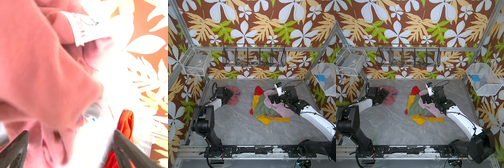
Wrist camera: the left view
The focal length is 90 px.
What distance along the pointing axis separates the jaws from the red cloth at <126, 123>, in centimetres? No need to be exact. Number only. 15
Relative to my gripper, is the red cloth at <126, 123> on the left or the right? right
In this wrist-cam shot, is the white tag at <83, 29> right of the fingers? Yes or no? yes
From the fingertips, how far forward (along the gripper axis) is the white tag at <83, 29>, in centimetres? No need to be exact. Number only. 2
